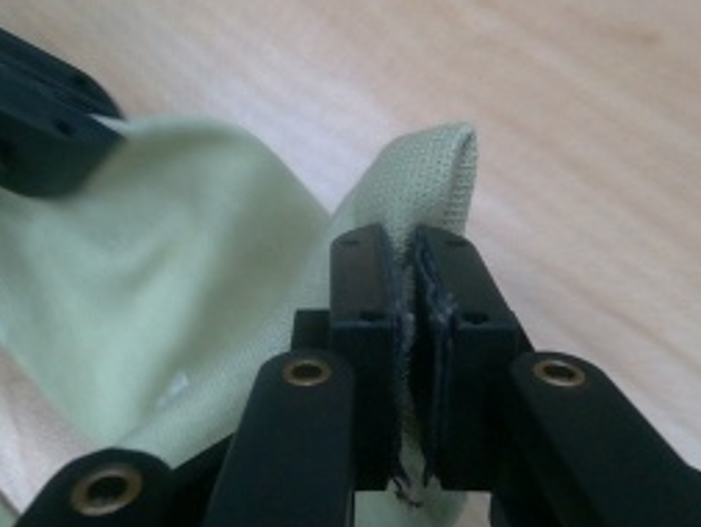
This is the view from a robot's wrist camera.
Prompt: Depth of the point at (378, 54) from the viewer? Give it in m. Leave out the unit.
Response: 0.204

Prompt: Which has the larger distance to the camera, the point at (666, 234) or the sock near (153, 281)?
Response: point at (666, 234)

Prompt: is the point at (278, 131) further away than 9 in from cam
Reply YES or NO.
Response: NO.

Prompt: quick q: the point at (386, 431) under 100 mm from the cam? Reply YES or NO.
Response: YES.

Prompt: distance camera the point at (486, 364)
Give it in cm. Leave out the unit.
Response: 7.5

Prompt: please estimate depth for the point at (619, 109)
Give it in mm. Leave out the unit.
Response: 199

